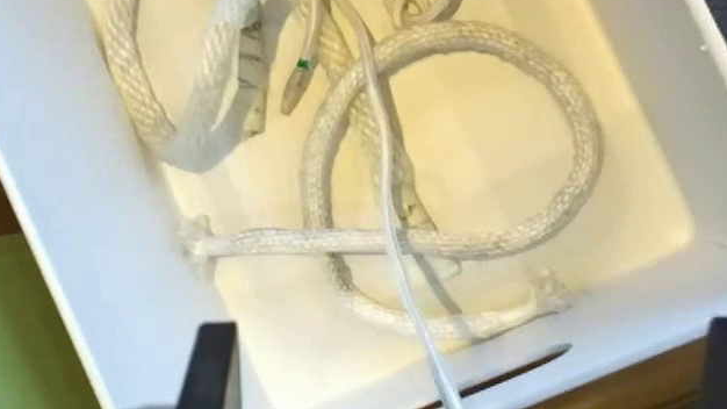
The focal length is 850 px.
How far does the camera sit from the point at column 28, row 180 in m? Just the number. 0.382
Distance, the point at column 159, row 291 to the point at column 657, row 220 in m? Just the number. 0.275
From the camera, how far is the point at column 115, row 59 in m? Just the number. 0.522
How far is the point at column 261, row 133 from me, looking through this camera in m? Just the number. 0.518
If I'm looking through this camera, how far away is the point at column 657, row 220 in m? Just the number. 0.475
